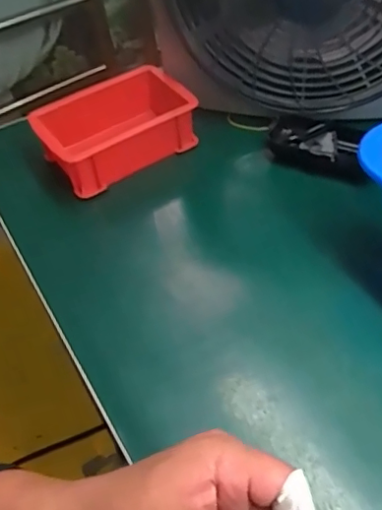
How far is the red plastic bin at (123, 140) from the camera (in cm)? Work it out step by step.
Edges: (49, 160), (190, 91)
Physical size ≈ 16.2 cm
Size in pixels = √((190 - 49)² + (160 - 91)²) = 157 px
Focal length ≈ 560 px
Depth = focal length × physical size / size in pixels = 560 × 16.2 / 157 = 57.8 cm
